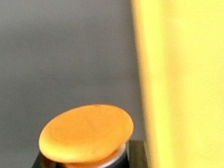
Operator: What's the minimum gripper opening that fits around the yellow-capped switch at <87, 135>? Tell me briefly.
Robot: Something like 1.6 inches.
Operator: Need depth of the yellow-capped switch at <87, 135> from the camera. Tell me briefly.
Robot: About 5.6 inches.
